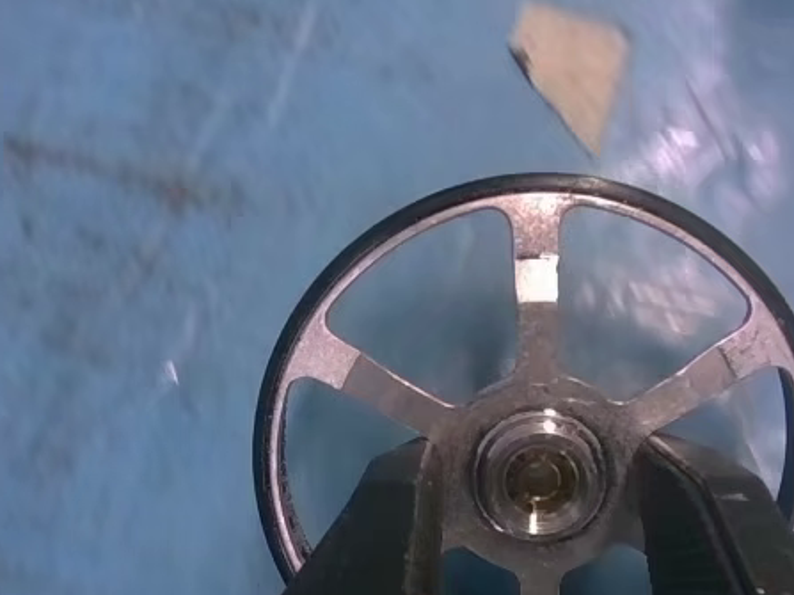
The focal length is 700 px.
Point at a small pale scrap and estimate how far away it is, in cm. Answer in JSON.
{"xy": [571, 54], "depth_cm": 14.4}
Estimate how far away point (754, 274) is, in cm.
11.4
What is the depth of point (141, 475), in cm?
13.5
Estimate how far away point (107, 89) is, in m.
0.15
